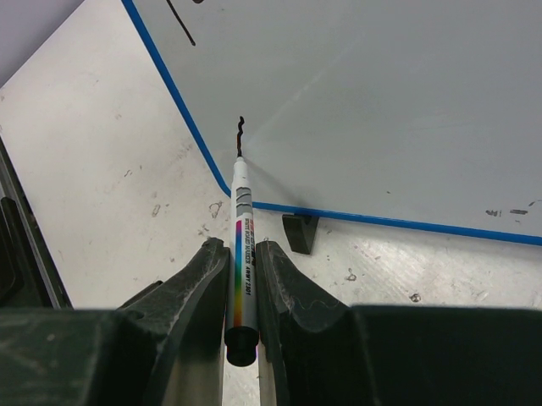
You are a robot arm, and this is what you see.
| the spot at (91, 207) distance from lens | 345 mm |
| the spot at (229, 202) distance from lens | 286 mm |
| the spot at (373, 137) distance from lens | 173 mm |
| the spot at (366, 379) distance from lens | 30 mm |
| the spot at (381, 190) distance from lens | 197 mm |
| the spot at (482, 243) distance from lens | 208 mm |
